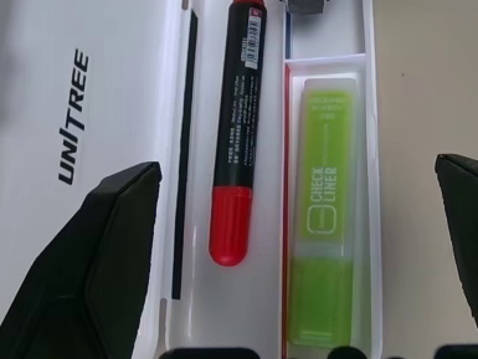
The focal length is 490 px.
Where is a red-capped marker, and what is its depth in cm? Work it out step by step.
Location: (237, 126)
Opposite edges: (218, 129), (256, 132)
Apparent size = sqrt((256 - 218)^2 + (132 - 129)^2) = 38 px
True size: about 1.6 cm
Depth = focal length * true size / apparent size = 490 * 1.6 / 38 = 20.6 cm
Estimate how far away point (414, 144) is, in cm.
21.3
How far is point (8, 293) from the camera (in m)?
0.161
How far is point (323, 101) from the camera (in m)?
0.214
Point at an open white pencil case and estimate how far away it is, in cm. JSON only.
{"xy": [52, 6], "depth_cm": 18.6}
